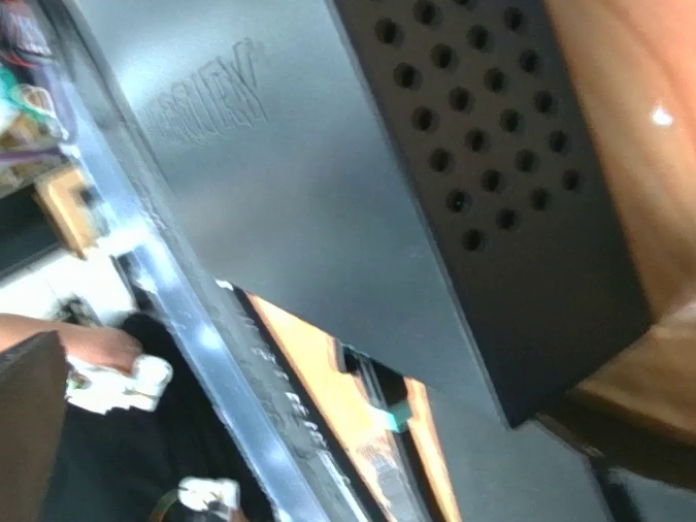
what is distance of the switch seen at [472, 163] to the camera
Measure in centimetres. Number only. 8
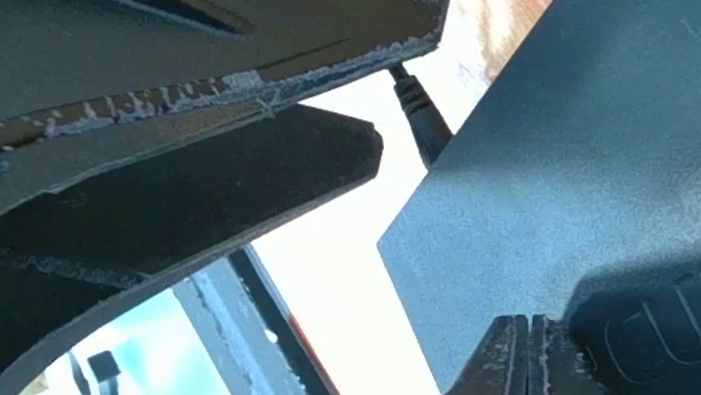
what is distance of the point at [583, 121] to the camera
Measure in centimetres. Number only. 12
